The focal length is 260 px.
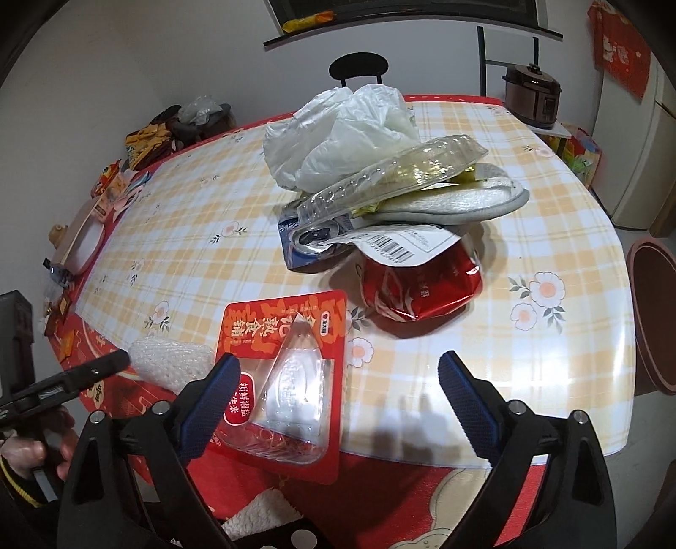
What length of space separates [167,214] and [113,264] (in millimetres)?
207

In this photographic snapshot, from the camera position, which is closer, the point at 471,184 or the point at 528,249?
the point at 471,184

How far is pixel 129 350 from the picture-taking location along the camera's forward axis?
0.211 m

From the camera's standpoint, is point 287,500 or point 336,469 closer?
point 336,469

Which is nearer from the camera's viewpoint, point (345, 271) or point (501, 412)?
point (501, 412)

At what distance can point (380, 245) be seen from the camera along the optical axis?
15.9 cm

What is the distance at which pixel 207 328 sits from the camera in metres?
0.282

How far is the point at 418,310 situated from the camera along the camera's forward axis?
188mm

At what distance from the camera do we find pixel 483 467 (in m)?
0.140

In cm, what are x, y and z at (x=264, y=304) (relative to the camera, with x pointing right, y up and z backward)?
(-6.2, -2.1, -22.0)

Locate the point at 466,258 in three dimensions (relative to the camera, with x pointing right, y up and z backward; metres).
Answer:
(0.098, 0.017, -0.179)

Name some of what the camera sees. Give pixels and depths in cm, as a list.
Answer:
- red snack packet (287, 376): 22.0 cm

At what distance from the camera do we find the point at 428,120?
384 millimetres

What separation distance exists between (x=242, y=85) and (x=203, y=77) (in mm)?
253

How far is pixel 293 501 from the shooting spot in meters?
0.164

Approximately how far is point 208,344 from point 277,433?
134 millimetres

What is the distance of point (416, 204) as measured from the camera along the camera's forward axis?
0.179 m

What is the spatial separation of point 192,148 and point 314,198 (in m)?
0.712
